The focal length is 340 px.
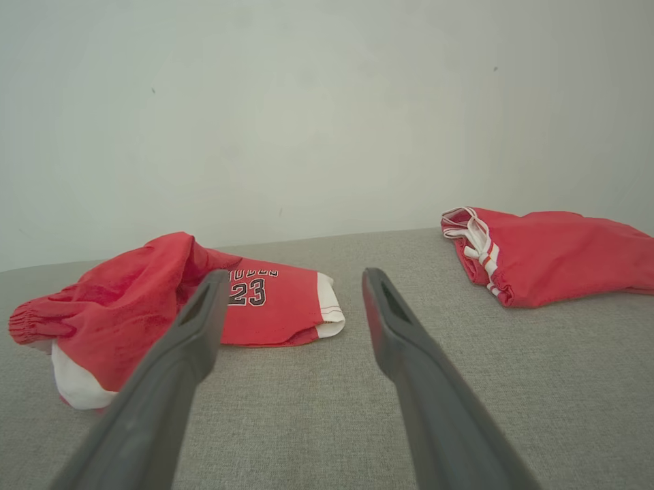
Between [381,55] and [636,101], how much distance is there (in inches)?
16.94

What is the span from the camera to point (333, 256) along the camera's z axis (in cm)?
42.5

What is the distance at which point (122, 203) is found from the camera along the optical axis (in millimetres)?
664

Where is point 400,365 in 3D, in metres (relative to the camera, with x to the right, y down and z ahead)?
(0.018, 0.030, 0.081)

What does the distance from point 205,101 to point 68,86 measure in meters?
0.256

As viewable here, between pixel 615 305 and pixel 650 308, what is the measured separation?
0.086 feet

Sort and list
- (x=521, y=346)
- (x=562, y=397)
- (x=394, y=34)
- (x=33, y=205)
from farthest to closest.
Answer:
(x=33, y=205)
(x=394, y=34)
(x=521, y=346)
(x=562, y=397)

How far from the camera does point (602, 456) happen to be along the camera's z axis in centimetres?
17.9

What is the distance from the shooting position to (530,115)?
58.8 cm

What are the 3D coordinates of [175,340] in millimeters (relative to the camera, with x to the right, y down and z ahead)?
(-37, 23, 78)

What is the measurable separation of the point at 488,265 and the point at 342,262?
0.159 m

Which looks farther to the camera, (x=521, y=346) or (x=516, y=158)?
(x=516, y=158)

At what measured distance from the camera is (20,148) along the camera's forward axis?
2.061 feet

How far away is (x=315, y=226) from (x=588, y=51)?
1.722ft

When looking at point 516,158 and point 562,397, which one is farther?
point 516,158

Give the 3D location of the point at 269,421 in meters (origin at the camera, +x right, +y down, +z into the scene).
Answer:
(-0.038, 0.118, 0.213)

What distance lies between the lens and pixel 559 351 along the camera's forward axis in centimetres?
24.8

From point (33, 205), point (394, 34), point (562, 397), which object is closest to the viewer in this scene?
point (562, 397)

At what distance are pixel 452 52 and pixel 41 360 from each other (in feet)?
2.224

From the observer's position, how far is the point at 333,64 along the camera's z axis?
1.866ft

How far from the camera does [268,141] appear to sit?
2.015 feet

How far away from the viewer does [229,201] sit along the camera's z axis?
2.150ft
